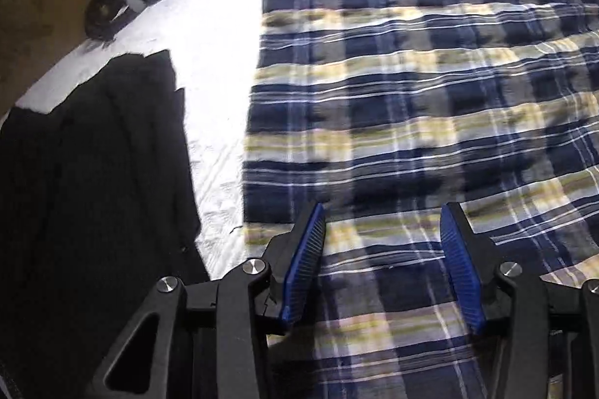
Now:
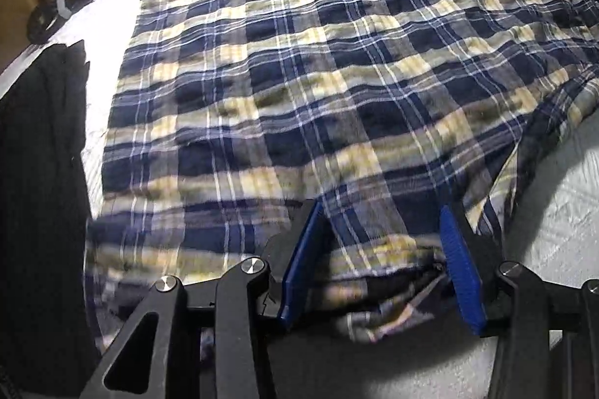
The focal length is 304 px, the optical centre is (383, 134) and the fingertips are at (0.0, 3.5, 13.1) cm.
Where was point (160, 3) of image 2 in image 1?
[295, 21]
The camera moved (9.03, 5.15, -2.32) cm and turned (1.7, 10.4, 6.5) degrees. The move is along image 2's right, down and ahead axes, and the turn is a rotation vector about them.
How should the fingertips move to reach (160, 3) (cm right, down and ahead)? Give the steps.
In image 1: (295, 21)
Lens distortion: too large to triangulate
Depth by eye ≈ 18.1 cm
Right of the camera ≈ -18.2 cm
Down from the camera ≈ -10.7 cm
Offset = (right, down, depth) − fingertips = (-18.2, -10.7, 18.1) − (0.0, 3.5, 13.1) = (-18.2, -14.2, 5.0) cm
Between the fingers? no
